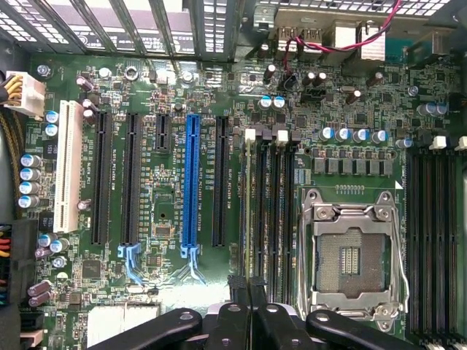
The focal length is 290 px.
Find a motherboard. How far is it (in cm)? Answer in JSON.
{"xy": [187, 175], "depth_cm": 20.0}
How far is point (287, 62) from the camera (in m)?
0.21
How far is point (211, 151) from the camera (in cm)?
20.9
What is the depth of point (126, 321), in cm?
19.2
